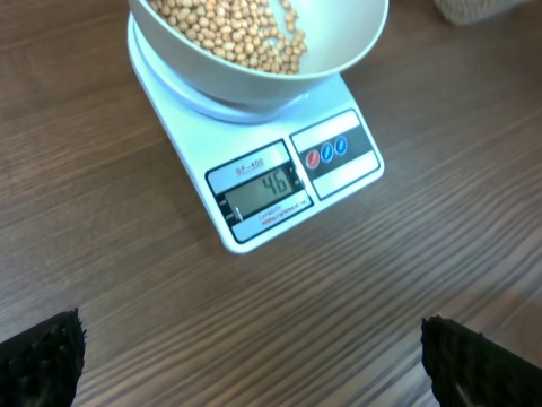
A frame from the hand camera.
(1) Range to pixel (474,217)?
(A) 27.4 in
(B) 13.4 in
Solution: (B)
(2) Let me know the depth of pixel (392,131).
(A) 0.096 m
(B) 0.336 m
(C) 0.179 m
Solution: (B)
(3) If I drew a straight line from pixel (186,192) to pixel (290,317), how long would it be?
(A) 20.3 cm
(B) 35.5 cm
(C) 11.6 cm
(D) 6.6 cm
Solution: (C)
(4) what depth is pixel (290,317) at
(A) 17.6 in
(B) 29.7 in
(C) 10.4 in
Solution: (C)
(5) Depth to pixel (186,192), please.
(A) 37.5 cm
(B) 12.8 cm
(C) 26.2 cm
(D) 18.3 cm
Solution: (C)
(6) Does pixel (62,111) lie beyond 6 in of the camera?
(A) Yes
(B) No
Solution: (A)
